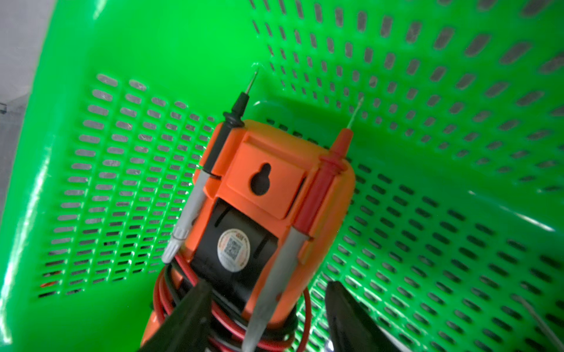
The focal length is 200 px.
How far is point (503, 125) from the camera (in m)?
0.062
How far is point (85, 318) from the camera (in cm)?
13.4
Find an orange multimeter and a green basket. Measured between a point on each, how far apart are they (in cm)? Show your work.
Orange multimeter: pixel (268, 182), depth ≈ 9.8 cm
Green basket: pixel (153, 77), depth ≈ 10.2 cm
Difference across the image ≈ 7.8 cm
Depth difference = 10.2 - 9.8 = 0.4 cm
Straight-line distance = sqrt(difference across the image^2 + depth difference^2) = sqrt(7.8^2 + 0.4^2) = 7.8 cm
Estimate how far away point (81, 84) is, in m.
0.088
